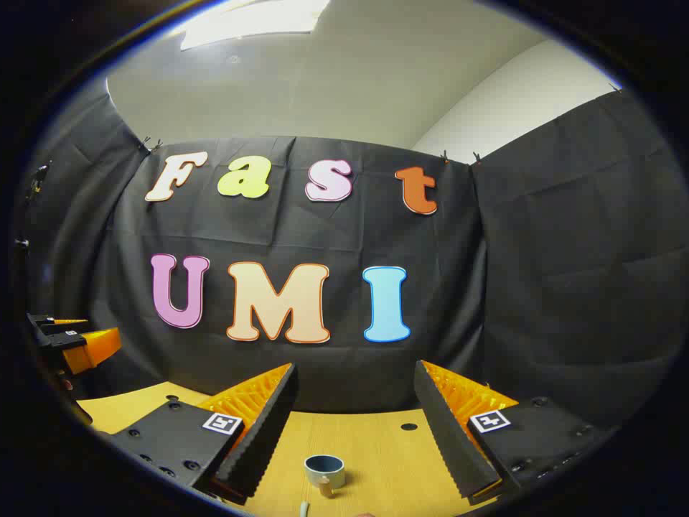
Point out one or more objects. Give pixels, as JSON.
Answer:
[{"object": "small blue-grey cup", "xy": [324, 470]}, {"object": "desktop", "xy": [387, 459]}]

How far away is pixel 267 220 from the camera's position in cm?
85.8

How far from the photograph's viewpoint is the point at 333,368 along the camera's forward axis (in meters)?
0.744

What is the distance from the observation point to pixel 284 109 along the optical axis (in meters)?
1.875

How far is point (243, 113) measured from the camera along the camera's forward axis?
180.5 centimetres

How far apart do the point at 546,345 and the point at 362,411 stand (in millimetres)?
752

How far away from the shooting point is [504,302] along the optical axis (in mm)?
770

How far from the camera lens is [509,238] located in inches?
32.73

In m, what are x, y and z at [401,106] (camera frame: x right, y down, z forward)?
(0.587, -1.907, 1.952)

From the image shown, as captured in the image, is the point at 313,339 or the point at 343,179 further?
the point at 343,179

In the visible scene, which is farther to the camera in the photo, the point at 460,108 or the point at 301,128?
the point at 301,128

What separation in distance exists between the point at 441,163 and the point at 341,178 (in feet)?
2.090

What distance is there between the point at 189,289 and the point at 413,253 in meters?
0.894

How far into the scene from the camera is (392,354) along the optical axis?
77.8 centimetres

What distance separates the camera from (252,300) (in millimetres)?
764

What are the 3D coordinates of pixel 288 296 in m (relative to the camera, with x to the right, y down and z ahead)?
(-0.202, 0.151, 0.795)

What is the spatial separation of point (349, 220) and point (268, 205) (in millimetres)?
338
